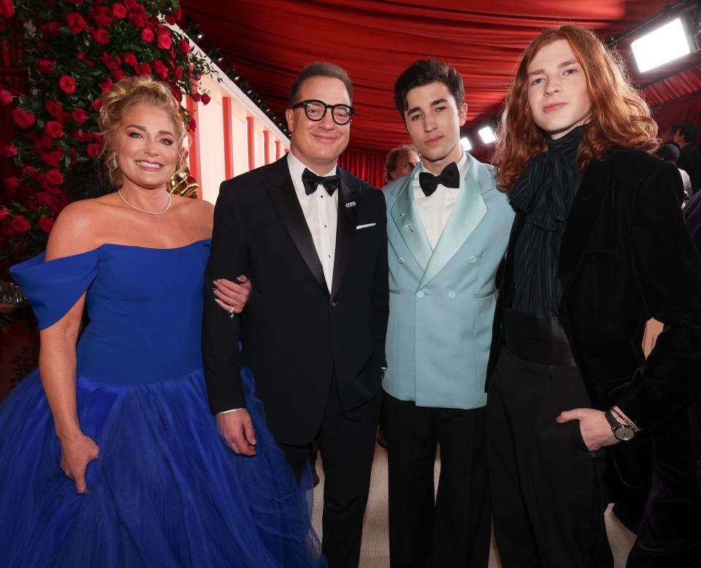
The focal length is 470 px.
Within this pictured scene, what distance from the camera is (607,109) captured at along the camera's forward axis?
1.37 m

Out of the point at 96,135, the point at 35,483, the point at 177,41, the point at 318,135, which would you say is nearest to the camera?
the point at 35,483

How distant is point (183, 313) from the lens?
1590 millimetres

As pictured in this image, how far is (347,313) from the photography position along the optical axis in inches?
64.4

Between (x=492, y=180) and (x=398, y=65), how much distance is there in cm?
428

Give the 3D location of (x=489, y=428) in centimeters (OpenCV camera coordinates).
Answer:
(49, 51, 168)

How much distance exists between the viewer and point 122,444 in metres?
1.38

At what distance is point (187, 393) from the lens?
1.55 metres

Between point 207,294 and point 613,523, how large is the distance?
245 cm

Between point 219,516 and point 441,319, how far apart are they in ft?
3.25

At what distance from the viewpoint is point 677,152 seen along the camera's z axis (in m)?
4.10

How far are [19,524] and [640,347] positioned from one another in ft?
5.87

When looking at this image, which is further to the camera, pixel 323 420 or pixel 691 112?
pixel 691 112

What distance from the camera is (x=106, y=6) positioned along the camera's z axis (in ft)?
7.00

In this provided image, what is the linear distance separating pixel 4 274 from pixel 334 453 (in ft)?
6.13

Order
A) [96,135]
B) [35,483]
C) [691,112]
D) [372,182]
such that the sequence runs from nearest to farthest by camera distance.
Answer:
[35,483]
[96,135]
[691,112]
[372,182]

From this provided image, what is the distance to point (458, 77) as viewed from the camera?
192 cm

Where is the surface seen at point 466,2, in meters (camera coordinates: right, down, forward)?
(0.95, -2.29, 3.85)

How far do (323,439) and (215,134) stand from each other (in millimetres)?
5129

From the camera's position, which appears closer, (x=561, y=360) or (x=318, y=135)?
(x=561, y=360)

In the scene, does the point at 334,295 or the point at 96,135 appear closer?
the point at 334,295

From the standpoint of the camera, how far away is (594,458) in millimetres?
1386

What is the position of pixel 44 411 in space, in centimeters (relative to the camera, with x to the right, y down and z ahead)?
(-95, 40, 147)
